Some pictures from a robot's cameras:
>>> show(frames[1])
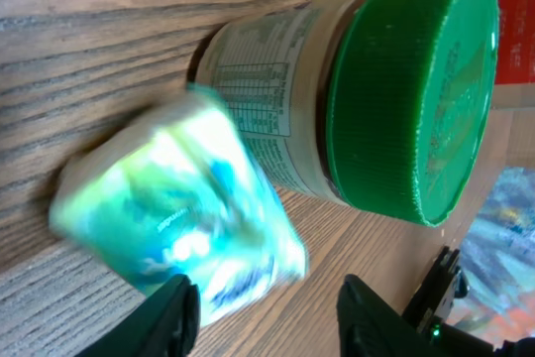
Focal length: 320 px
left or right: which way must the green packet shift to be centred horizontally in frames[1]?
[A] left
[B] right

[B]

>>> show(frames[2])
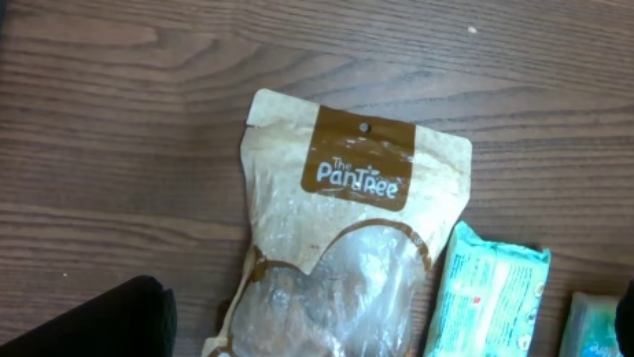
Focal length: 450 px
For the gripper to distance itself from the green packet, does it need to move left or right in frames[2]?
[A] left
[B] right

[A]

